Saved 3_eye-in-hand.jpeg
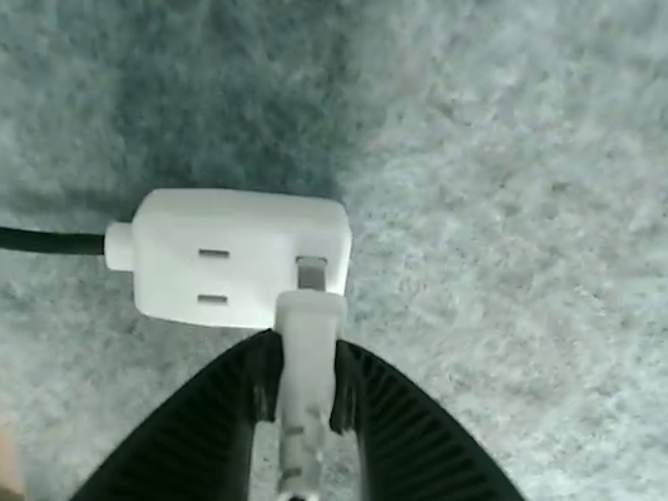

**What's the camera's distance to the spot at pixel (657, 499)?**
Around 16.9 centimetres.

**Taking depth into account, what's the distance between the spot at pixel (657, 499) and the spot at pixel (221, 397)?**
Around 14.4 centimetres.

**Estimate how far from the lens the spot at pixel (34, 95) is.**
Around 10.3 centimetres.

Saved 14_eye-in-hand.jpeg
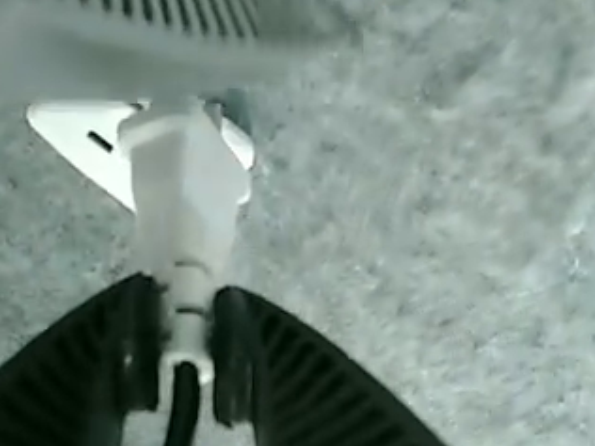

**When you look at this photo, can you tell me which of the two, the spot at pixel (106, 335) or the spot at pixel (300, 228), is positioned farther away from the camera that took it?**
The spot at pixel (300, 228).

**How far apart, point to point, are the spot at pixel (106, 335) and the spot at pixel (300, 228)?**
Around 11.1 centimetres.

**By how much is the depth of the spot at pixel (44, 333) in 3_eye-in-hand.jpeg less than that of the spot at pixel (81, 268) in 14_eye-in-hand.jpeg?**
8.4 centimetres.

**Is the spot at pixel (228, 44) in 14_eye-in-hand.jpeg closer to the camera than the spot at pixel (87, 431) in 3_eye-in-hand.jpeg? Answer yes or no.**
Yes.

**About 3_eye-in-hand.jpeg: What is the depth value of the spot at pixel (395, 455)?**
Around 9.2 centimetres.

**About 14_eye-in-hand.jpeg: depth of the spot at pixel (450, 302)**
Around 22.6 centimetres.

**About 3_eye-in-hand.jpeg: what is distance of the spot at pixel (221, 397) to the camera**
Around 10.4 centimetres.

